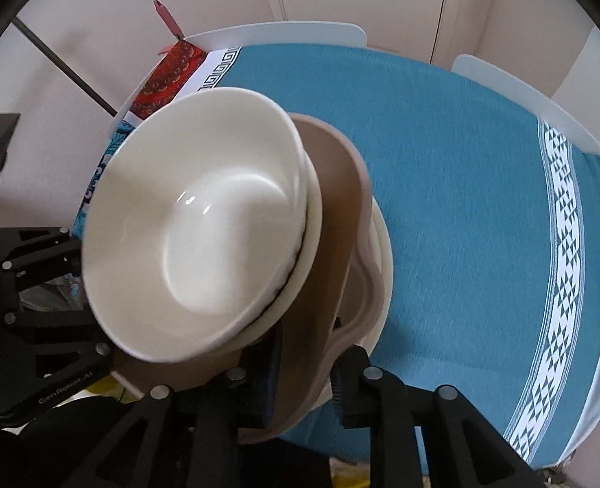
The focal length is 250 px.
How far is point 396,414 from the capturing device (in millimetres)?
54

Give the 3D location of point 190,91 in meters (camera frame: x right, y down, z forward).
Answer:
(-0.124, -0.177, 0.230)

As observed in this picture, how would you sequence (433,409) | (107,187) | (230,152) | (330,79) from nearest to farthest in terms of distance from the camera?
(433,409), (107,187), (230,152), (330,79)

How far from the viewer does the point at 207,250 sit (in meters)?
0.130

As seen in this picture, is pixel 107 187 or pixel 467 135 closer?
pixel 107 187

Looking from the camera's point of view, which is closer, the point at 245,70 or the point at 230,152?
the point at 230,152

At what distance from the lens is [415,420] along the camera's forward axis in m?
0.060

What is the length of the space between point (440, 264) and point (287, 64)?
234mm

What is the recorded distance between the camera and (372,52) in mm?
195

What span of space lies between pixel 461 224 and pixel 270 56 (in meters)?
0.251

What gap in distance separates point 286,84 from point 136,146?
15.7 centimetres

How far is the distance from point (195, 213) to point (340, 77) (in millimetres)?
177

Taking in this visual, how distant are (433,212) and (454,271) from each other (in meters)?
0.042

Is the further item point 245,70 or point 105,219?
point 245,70

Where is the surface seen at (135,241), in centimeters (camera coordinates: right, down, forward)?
(-9.1, -0.3, 11.7)

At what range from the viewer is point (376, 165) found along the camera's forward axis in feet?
0.551

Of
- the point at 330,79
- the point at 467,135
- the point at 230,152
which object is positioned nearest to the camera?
the point at 230,152

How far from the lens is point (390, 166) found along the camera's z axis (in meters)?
0.166

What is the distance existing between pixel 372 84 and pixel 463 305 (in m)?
0.194

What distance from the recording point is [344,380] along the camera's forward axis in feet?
0.247

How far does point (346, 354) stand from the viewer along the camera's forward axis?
0.088 m

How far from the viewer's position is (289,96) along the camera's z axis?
0.197m

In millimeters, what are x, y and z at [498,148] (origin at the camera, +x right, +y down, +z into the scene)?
(168, -86, 153)
